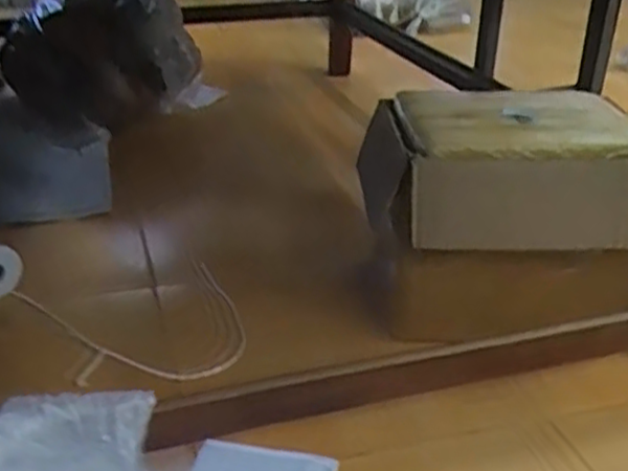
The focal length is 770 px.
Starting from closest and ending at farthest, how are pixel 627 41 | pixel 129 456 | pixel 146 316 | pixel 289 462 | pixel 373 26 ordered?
pixel 129 456
pixel 289 462
pixel 146 316
pixel 373 26
pixel 627 41

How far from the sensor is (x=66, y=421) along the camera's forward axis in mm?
519

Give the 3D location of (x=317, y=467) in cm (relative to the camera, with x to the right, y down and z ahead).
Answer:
(0.4, 24.2, 81.0)

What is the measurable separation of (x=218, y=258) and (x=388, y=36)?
75.4cm

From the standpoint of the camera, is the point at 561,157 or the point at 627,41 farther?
the point at 627,41

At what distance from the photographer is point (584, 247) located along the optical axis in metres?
0.929

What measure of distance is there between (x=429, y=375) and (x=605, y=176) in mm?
372

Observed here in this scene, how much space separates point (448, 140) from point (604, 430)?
1.243 ft

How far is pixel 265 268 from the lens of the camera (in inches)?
57.43

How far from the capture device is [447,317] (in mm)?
968

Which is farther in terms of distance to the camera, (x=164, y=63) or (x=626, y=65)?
(x=626, y=65)

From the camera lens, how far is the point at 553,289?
0.954 meters

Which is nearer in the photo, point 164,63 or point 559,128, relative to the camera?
point 559,128

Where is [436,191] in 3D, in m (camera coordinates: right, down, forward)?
(0.144, -0.052, 0.912)

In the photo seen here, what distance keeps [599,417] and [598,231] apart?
21.7cm

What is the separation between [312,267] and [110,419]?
37.94 inches

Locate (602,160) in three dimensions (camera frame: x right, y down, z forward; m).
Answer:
(0.334, -0.087, 0.914)

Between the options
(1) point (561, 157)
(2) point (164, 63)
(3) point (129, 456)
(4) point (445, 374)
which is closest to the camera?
(3) point (129, 456)

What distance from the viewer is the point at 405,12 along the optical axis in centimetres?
234.7

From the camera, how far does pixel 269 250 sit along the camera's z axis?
4.854 feet

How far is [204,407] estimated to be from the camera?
2.066 ft

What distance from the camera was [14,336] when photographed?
101.7 centimetres
